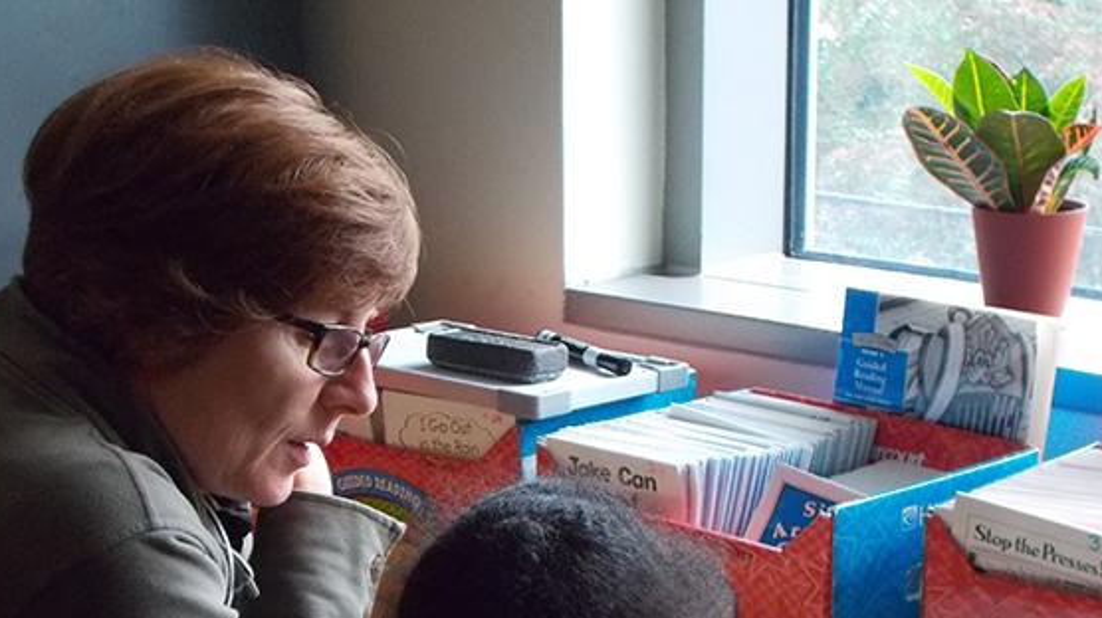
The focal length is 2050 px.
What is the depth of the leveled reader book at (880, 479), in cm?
182.5
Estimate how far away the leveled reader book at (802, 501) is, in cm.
176.8
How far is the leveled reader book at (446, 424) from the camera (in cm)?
198.7
